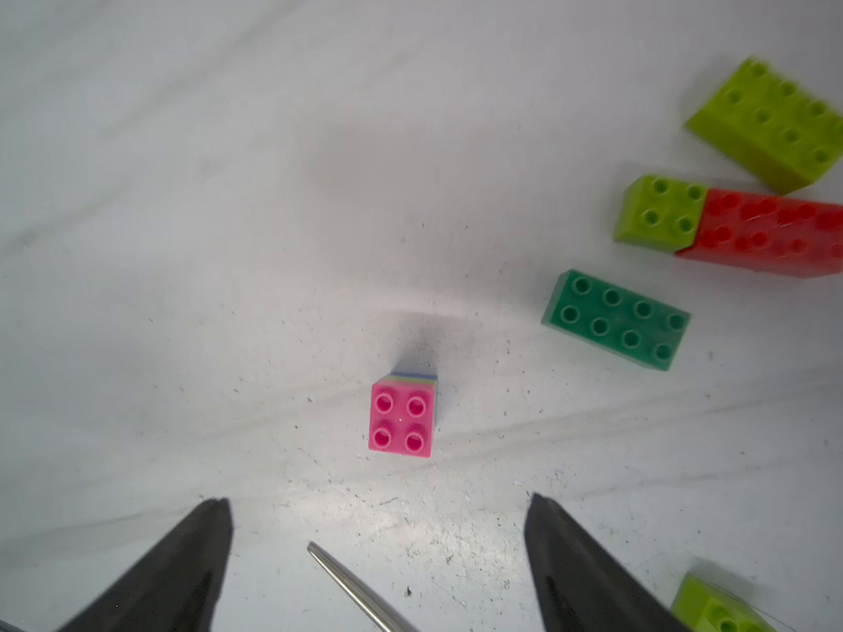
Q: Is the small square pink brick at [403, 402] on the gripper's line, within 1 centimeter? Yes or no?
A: no
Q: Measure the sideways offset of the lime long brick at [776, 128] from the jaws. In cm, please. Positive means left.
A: -20.7
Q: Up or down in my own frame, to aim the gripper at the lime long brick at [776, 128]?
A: up
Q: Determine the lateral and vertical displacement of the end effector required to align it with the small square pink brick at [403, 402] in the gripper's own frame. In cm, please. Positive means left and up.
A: -1.2, -3.1
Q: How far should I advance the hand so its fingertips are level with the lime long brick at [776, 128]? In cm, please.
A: 14.6
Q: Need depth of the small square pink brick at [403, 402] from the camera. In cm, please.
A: 18.3
